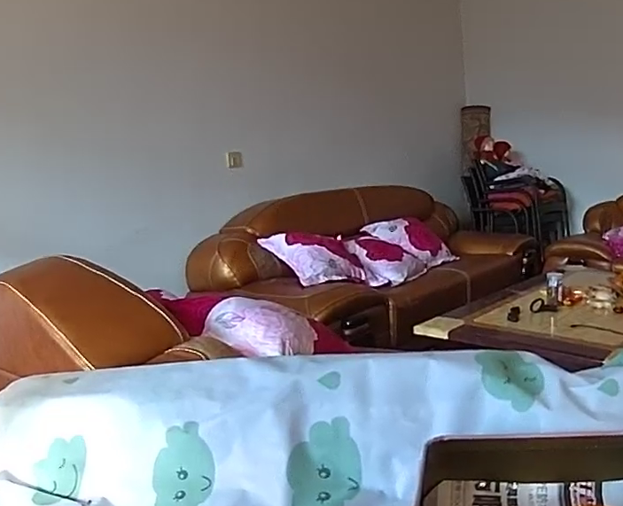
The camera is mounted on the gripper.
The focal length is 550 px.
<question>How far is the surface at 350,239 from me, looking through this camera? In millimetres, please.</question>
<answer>Roughly 2952 millimetres.</answer>
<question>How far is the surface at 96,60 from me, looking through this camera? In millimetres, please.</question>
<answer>Roughly 2396 millimetres.</answer>
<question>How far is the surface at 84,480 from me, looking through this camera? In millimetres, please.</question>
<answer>Roughly 318 millimetres.</answer>
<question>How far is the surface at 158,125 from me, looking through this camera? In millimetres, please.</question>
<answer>Roughly 2659 millimetres.</answer>
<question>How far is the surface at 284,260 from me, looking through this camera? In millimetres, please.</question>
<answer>Roughly 2565 millimetres.</answer>
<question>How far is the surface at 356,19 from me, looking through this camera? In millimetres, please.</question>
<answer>Roughly 3668 millimetres.</answer>
